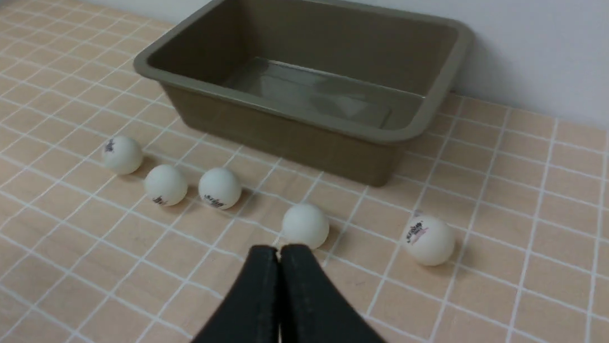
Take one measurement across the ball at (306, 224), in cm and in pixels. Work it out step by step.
Physical size ≈ 4.0 cm
Edge pixels: (283, 217), (328, 232)
Size in the image = √((328 − 283)² + (232 − 217)²) = 47 px
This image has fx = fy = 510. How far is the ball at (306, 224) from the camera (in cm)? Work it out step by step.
Distance from the camera = focal length × physical size / size in the image = 510 × 4.0 / 47 = 43.4 cm
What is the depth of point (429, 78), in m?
0.59
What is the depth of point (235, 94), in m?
0.48
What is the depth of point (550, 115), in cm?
56.4
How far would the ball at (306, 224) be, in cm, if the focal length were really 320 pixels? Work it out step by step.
Distance from the camera = focal length × physical size / size in the image = 320 × 4.0 / 47 = 27.2 cm
